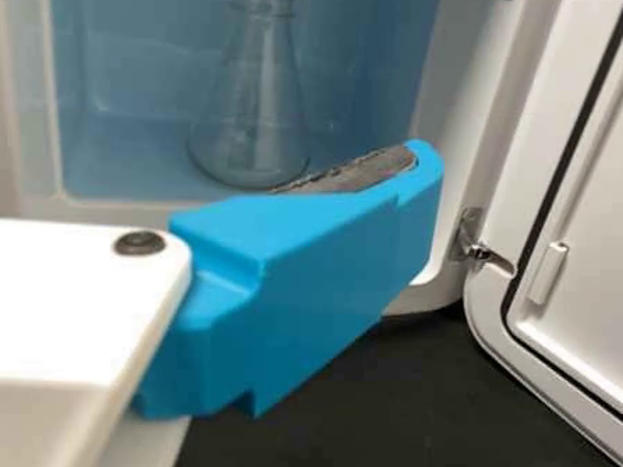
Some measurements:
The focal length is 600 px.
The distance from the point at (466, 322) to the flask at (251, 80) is 9.7 in.
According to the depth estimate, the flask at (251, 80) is 18.3 in from the camera.
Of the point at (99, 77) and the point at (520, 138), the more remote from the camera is the point at (99, 77).
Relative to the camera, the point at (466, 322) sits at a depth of 13.6 in.
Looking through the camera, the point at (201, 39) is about 17.5 in away.
